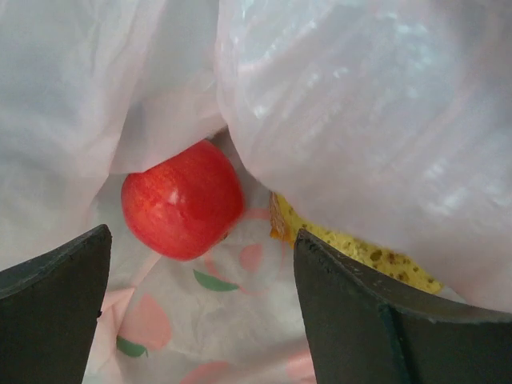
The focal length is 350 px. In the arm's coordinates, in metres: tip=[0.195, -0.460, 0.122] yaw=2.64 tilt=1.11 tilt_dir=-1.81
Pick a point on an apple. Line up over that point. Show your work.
Apple: pixel (182, 200)
Where the gripper would land: (275, 240)
Gap right in the image ≈ -0.036 m
Gap up in the image ≈ 0.021 m
Image right, in the arm's axes = (cos(yaw), sin(yaw)) = (cos(2.64), sin(2.64)) = (-0.877, 0.481)
Image up, in the arm's axes = (-sin(yaw), cos(yaw)) = (-0.481, -0.877)
Move = gap right × image right + gap up × image up = -0.036 × (-0.877, 0.481) + 0.021 × (-0.481, -0.877) = (0.021, -0.036) m
Goal = tip + move = (0.195, -0.460) + (0.021, -0.036) = (0.216, -0.496) m
Length of the move = √(0.021² + (-0.036)²) = 0.042 m
Lined up before the move (within 0.02 m)? 0.042 ≥ 0.02, so no
